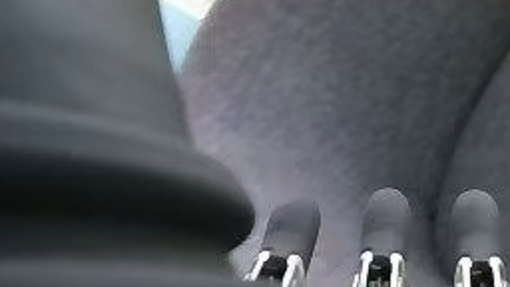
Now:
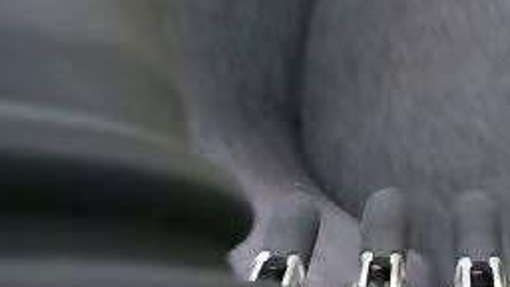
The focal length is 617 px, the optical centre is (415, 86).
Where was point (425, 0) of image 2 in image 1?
out of view
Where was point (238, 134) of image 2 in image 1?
hidden
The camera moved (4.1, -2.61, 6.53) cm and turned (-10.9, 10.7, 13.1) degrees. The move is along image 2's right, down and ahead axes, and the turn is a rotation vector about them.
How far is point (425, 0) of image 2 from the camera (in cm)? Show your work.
Same point in image 1: out of view, so can't triangulate
Depth by eye ≈ 54.6 cm
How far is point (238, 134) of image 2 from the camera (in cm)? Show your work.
Same point in image 1: hidden, so can't triangulate
Depth by eye ≈ 67.0 cm
